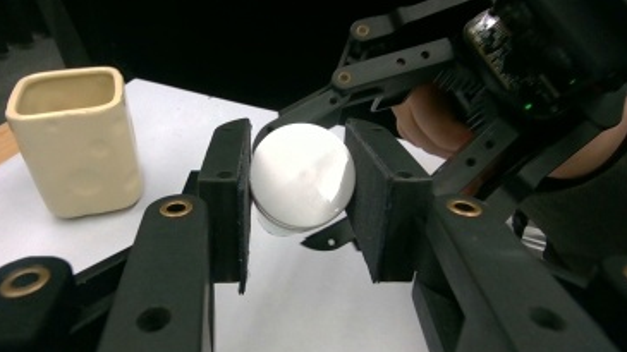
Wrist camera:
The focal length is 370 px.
- Find the depth of the cup. [mm]
- 278 millimeters.
- What is the longest dimension of the cup, in mm?
- 126 millimeters.
